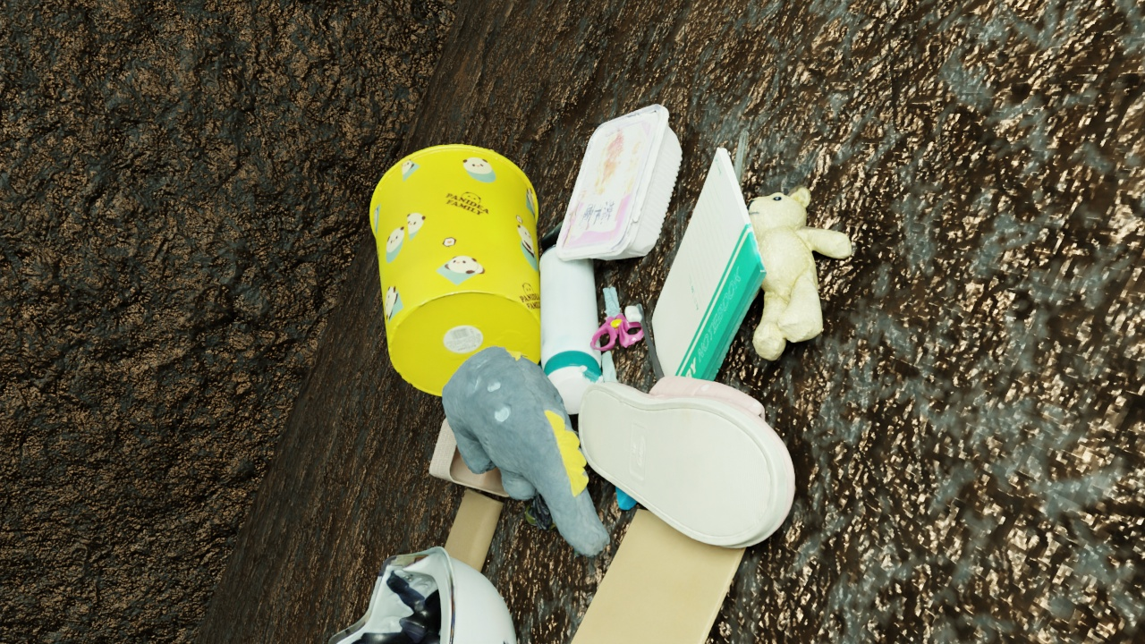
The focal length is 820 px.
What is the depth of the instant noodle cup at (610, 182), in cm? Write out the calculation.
Edge pixels: (653, 104), (603, 260)
Actual size parallel to the image plane ≈ 18.2 cm
Apparent size = √((653 − 603)² + (260 − 104)²) = 164 px
Depth = focal length × actual size / apparent size = 820 × 18.2 / 164 = 91.0 cm
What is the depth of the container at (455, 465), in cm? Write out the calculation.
Edge pixels: (429, 468), (508, 494)
Actual size parallel to the image plane ≈ 10.3 cm
Apparent size = √((508 − 429)² + (494 − 468)²) = 83 px
Depth = focal length × actual size / apparent size = 820 × 10.3 / 83 = 101.8 cm
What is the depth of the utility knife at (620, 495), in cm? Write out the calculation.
Edge pixels: (603, 352), (627, 510)
Actual size parallel to the image plane ≈ 15.8 cm
Apparent size = √((627 − 603)² + (510 − 352)²) = 160 px
Depth = focal length × actual size / apparent size = 820 × 15.8 / 160 = 81.0 cm
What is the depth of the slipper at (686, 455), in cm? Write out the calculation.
Edge pixels: (578, 425), (794, 498)
Actual size parallel to the image plane ≈ 18.0 cm
Apparent size = √((794 − 578)² + (498 − 425)²) = 228 px
Depth = focal length × actual size / apparent size = 820 × 18.0 / 228 = 64.7 cm
